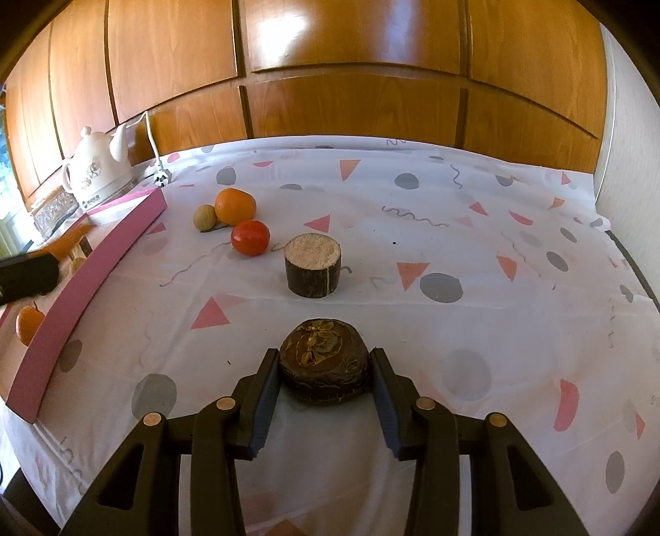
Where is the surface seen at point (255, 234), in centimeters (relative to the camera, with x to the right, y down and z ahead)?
(-5.1, -3.9, 18.0)

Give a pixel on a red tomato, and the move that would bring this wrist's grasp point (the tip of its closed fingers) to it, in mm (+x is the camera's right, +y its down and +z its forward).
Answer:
(249, 238), offset (-56, -73, 50)

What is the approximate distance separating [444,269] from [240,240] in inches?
5.96

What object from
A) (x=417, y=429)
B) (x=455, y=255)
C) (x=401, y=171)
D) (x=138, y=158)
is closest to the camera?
(x=417, y=429)

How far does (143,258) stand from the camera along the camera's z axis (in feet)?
0.637

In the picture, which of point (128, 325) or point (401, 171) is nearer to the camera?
point (128, 325)

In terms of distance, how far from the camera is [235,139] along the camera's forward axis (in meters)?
0.408

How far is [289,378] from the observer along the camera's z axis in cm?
10.1

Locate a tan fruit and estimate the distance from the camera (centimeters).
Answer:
(204,217), 21.3 centimeters

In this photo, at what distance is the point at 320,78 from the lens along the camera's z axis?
1.038ft

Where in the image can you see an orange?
[29, 325]

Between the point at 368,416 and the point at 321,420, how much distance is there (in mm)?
21

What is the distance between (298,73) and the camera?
0.314 meters

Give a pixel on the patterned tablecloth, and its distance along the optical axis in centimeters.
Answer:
(453, 247), 18.8 centimeters

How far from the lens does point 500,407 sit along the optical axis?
0.092m

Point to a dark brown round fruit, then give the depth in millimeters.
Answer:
[324,366], 99 millimeters

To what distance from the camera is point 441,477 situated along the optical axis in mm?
44

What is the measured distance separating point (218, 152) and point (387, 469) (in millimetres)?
499

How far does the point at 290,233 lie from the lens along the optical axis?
0.692 ft

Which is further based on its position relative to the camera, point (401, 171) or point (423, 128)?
point (423, 128)

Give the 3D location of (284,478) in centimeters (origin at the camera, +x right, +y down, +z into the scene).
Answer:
(-1.6, 7.7, 7.9)

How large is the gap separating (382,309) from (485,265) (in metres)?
0.100
